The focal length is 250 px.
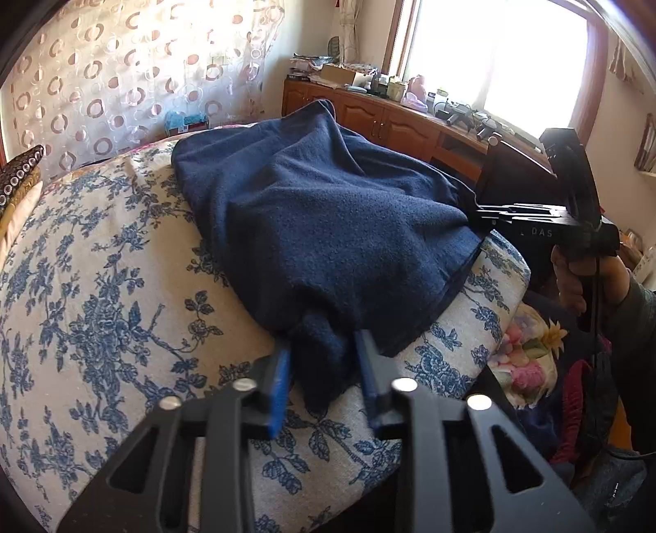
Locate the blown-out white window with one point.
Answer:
[492,53]

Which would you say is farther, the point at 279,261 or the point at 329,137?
the point at 329,137

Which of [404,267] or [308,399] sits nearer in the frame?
[308,399]

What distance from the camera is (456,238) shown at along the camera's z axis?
0.19m

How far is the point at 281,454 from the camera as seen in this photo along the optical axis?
0.09 metres

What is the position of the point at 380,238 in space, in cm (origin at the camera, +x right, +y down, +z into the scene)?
(3.1, -1.9, 13.8)

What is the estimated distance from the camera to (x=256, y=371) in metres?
0.08

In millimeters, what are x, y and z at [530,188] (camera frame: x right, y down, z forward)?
(590, -242, 516)

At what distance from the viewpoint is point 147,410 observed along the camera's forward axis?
0.09 m

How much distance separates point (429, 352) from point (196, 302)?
14.1 cm

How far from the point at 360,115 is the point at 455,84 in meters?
0.73

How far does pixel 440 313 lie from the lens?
0.509 ft

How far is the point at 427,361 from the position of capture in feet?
0.43

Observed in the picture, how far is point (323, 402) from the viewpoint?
10.6 cm

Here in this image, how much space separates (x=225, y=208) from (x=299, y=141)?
12.4 cm

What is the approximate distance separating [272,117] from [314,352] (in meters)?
2.35

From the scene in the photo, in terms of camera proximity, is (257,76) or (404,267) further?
(257,76)

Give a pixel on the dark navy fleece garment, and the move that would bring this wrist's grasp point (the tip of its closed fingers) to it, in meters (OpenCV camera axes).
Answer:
(320, 212), offset (-0.003, -0.069, 0.011)

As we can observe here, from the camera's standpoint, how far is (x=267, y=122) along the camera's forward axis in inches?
11.49
